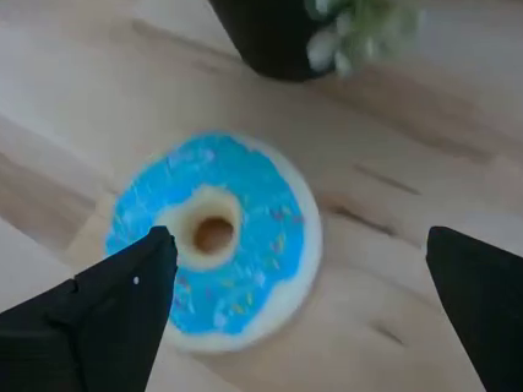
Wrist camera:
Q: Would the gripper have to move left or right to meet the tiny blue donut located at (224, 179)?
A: Left
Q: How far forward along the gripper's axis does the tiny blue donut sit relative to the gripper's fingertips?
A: 42 millimeters
